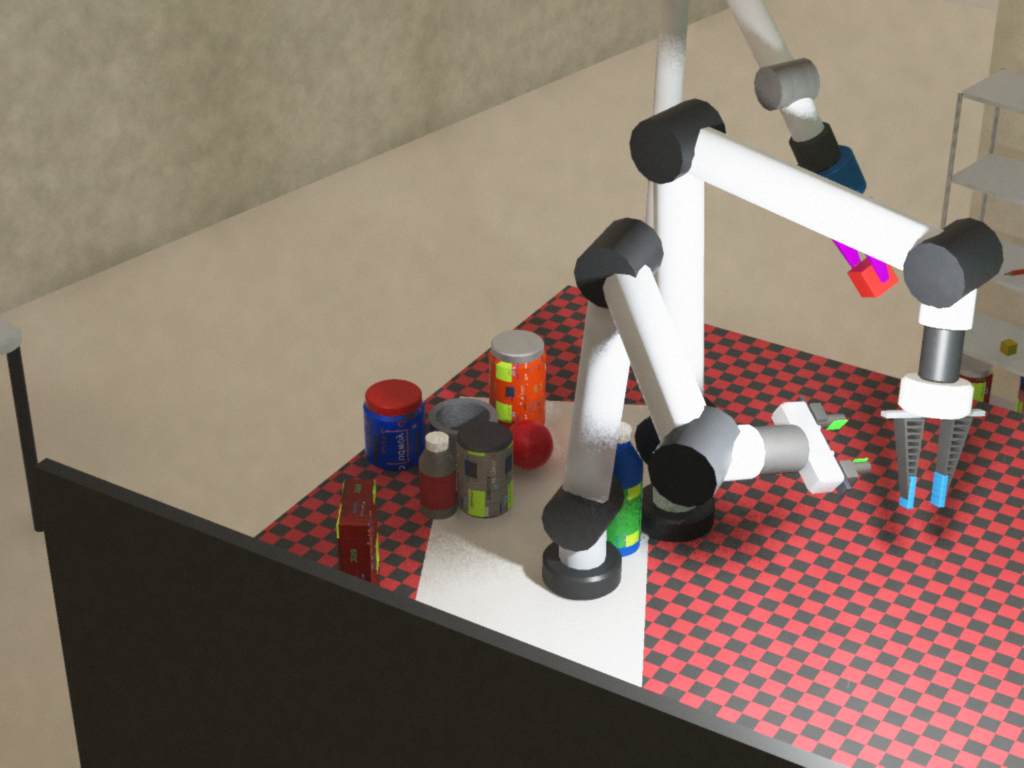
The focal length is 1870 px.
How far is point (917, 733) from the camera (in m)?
2.10
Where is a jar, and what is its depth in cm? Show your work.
Pixel: (394, 424)
Edges: (392, 379), (396, 470)
Size in the image = √((396 - 392)² + (470 - 379)²) = 91 px
Real size ≈ 12.4 cm
Depth = focal length × real size / size in the image = 1870 × 12.4 / 91 = 254.8 cm
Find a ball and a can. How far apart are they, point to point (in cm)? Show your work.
Ball: pixel (531, 444), depth ≈ 251.9 cm
Can: pixel (484, 469), depth ≈ 242.0 cm
Offset across the image ≈ 6.8 cm
Depth offset = 251.9 - 242.0 = 9.9 cm
Straight-line distance = √(offset across the image² + depth offset²) = √(6.8² + 9.9²) = 12.0 cm
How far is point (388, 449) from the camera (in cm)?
253.6
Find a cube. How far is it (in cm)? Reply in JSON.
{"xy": [870, 280], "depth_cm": 238.2}
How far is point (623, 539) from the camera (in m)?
2.38
